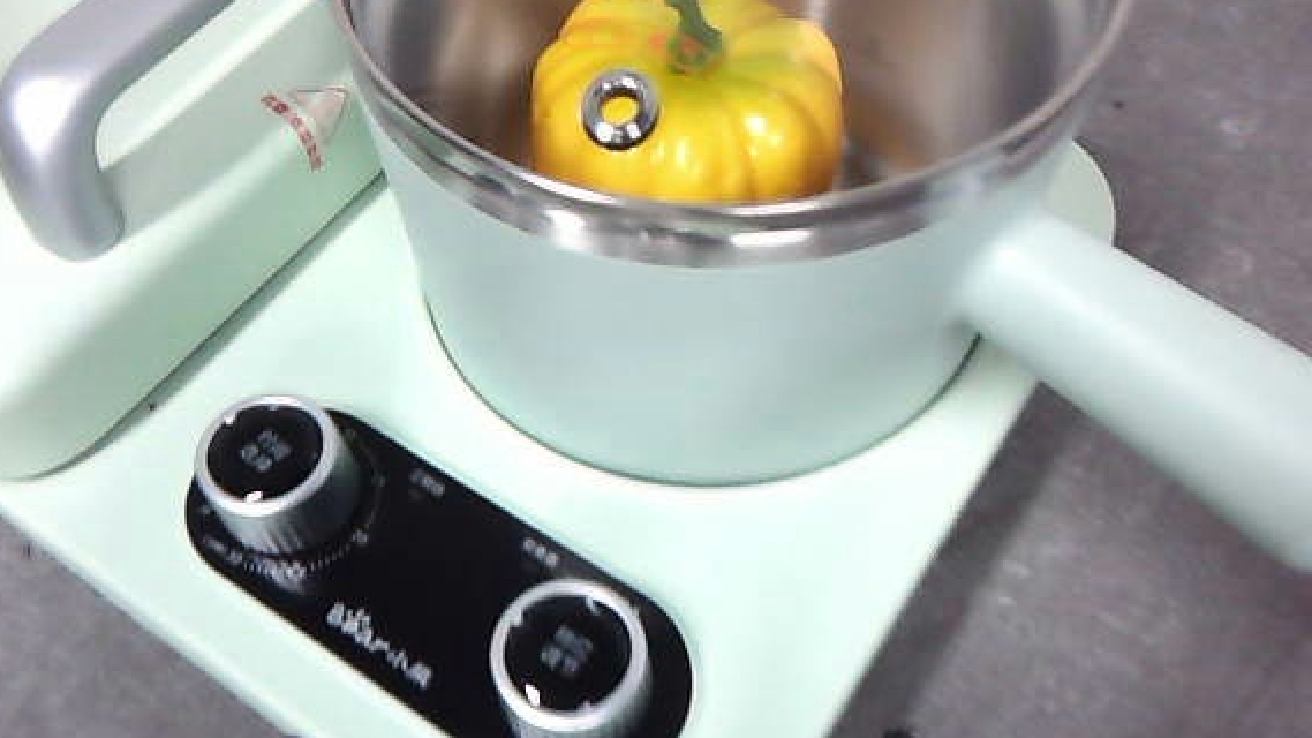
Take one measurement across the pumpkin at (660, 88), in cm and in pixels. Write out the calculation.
Physical span ≈ 7.5 cm
Edges: (531, 88), (840, 88)
Span in pixels = 840 - 531 = 309 px
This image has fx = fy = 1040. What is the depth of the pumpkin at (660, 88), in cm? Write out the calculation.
Depth = focal length × physical span / span in pixels = 1040 × 7.5 / 309 = 25.2 cm
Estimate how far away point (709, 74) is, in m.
0.246
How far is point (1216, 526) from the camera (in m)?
0.303
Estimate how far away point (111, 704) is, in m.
0.295
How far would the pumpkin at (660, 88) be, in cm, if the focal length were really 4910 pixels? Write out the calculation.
Depth = focal length × physical span / span in pixels = 4910 × 7.5 / 309 = 119.2 cm
